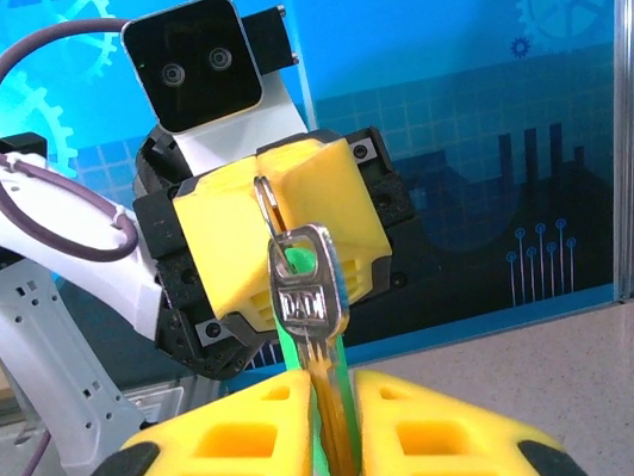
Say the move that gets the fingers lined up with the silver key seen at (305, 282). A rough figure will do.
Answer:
left: 6 millimetres; up: 24 millimetres
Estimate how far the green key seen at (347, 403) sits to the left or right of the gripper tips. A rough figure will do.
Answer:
right: 2 millimetres
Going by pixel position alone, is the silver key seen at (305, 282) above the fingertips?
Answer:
yes
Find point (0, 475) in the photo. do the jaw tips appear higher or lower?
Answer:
higher
